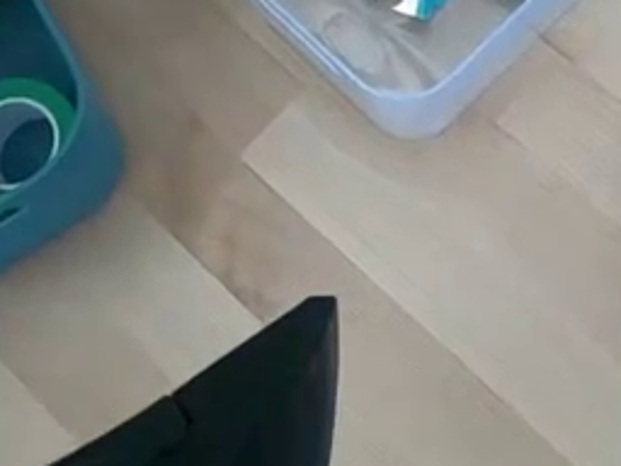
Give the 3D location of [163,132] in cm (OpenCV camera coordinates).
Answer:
(-6.9, -4.9, 39.0)

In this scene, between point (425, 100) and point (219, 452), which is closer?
point (219, 452)

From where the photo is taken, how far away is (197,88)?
1.286 ft

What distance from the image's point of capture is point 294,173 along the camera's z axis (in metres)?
0.376

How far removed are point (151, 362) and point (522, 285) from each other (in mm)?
171

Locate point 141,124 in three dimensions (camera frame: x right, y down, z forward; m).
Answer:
(-0.080, -0.053, 0.393)

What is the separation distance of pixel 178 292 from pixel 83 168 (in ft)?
0.230

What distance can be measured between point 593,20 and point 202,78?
0.193 metres

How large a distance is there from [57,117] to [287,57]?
110 millimetres

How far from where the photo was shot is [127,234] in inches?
15.08

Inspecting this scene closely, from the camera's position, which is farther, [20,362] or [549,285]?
[20,362]

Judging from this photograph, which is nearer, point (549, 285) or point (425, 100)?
point (425, 100)

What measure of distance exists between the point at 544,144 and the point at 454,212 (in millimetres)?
53

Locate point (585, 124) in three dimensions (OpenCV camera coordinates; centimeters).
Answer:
(13.0, -5.1, 35.7)

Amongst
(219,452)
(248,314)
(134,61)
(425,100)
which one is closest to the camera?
(219,452)

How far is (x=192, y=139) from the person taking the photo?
0.387 m

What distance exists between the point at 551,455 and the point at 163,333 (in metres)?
0.181

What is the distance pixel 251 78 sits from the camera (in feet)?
1.274

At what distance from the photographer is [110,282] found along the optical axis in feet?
1.247

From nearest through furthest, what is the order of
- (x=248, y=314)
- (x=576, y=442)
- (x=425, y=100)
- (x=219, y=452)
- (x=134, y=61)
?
(x=219, y=452) < (x=425, y=100) < (x=576, y=442) < (x=248, y=314) < (x=134, y=61)

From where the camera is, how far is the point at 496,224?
0.355 metres

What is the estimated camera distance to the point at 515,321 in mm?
345

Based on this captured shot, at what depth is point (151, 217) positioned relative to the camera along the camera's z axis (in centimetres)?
38.3
